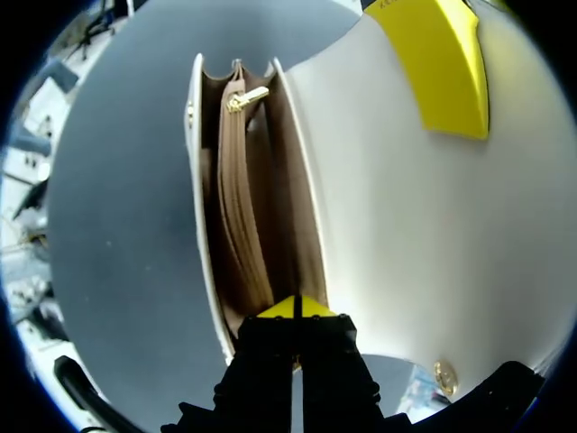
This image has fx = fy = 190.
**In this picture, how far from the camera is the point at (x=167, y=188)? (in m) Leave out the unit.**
0.156

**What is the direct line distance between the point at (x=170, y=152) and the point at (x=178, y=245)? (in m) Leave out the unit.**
0.096

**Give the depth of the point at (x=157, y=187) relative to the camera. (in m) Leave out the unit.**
0.151

